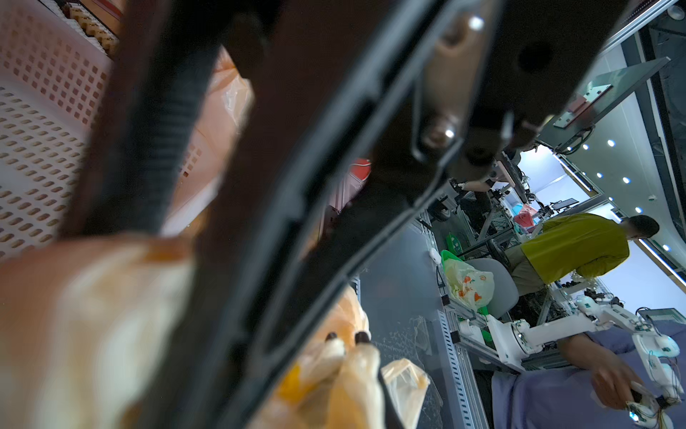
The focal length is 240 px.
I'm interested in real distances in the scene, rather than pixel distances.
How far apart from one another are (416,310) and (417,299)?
4.1 centimetres

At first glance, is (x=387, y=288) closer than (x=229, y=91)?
No

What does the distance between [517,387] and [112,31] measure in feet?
4.501

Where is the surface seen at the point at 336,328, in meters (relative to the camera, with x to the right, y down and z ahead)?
(-0.005, 0.052, 0.110)

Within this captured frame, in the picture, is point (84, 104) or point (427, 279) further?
point (427, 279)

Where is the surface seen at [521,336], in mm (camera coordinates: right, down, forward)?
(622, 431, 856)

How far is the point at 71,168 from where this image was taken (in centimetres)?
30.8

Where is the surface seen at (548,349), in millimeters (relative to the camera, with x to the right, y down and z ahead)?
(713, 473, 853)

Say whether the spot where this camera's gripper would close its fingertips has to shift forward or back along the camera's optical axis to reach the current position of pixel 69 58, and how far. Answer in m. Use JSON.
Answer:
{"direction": "forward", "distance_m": 0.207}

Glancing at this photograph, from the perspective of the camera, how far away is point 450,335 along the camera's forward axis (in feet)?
2.380

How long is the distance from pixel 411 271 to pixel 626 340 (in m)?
0.671

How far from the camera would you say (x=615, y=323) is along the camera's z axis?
29.74 inches

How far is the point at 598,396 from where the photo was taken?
2.201 feet

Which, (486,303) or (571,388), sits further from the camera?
(486,303)

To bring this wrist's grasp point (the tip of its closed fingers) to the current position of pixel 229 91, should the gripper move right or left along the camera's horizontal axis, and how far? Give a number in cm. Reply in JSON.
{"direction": "left", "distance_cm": 15.8}

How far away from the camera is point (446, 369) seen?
2.073ft

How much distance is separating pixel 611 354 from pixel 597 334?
0.075 metres

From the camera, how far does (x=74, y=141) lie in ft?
1.065

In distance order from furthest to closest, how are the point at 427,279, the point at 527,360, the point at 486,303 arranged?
1. the point at 486,303
2. the point at 527,360
3. the point at 427,279

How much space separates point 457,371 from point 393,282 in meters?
0.286

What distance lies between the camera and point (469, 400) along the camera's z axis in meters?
0.630

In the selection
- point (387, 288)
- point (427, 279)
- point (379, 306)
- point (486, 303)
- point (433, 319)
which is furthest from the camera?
point (486, 303)

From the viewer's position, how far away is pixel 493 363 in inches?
32.87

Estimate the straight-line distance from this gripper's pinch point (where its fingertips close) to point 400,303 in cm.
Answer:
59.3

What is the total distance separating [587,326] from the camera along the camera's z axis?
79.0 centimetres

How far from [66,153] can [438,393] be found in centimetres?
78.8

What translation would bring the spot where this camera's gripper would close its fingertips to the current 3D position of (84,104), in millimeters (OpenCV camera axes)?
(-354, -180, 229)
